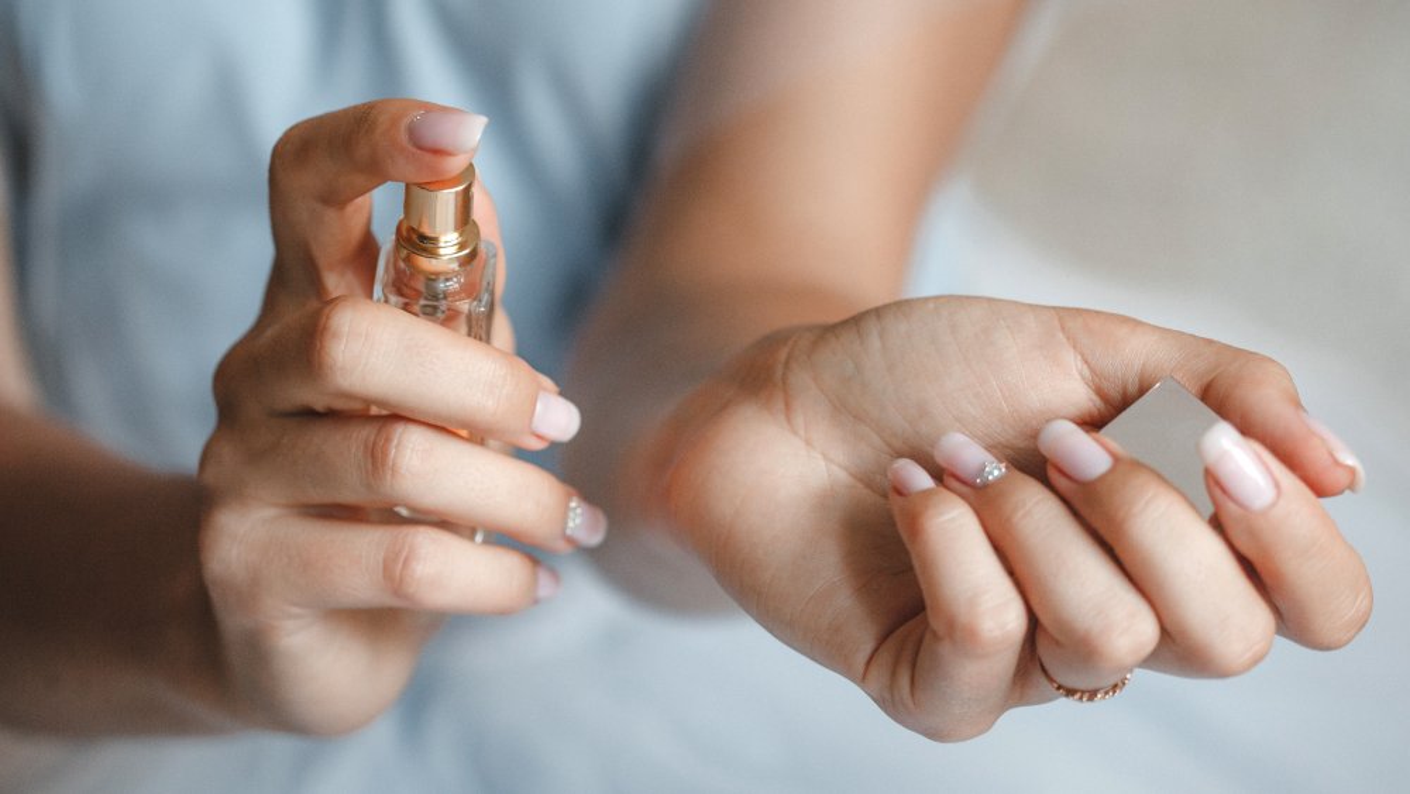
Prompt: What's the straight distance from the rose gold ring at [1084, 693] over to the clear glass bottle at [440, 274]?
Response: 0.124 meters.

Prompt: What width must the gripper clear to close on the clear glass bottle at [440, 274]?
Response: 0.019 meters.

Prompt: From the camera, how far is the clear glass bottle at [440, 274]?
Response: 0.305 meters.

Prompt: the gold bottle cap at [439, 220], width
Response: 0.013 meters.

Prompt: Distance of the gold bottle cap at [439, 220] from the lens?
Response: 0.296 meters.

